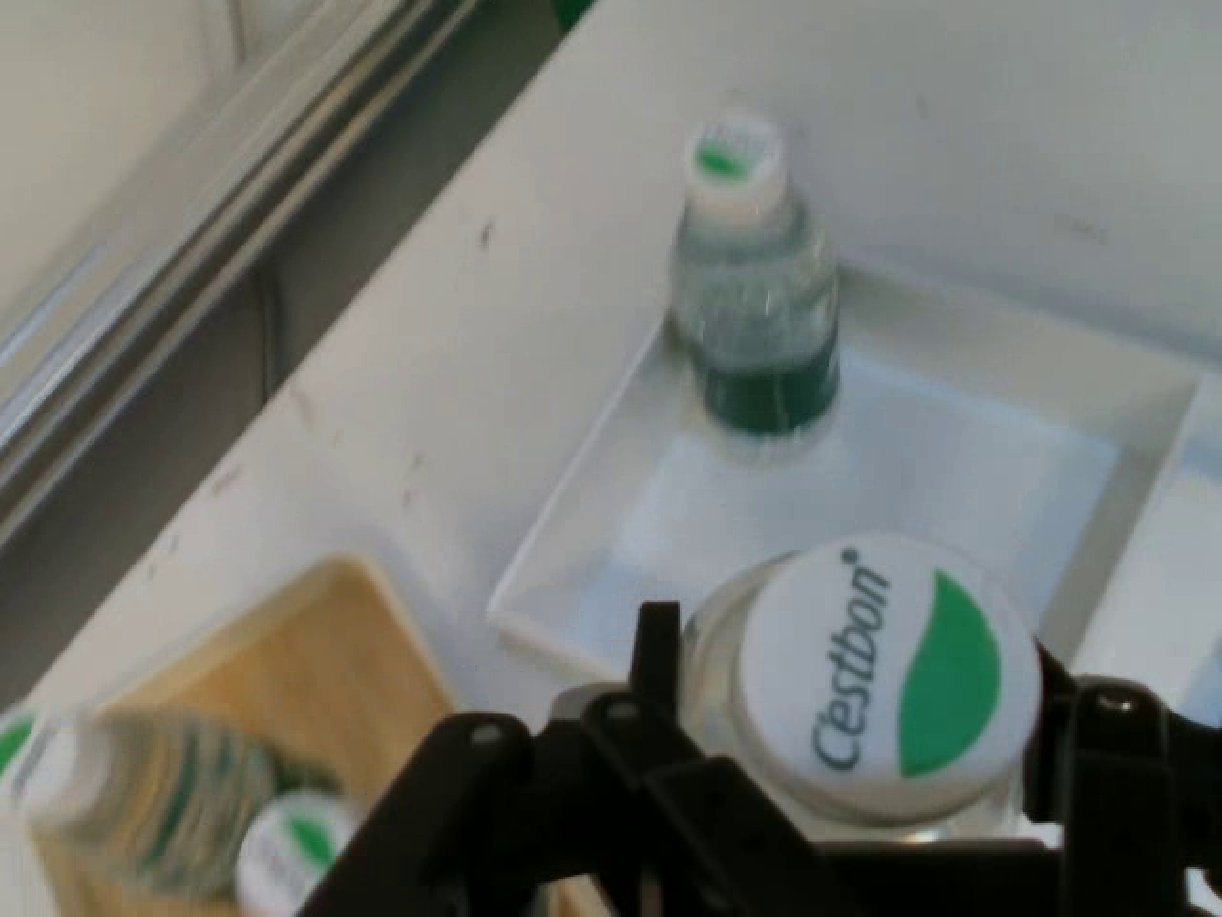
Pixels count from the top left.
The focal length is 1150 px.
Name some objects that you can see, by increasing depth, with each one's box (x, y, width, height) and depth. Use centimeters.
white tray: [489, 271, 720, 407], 49.0 cm
wooden tray: [36, 560, 420, 357], 51.8 cm

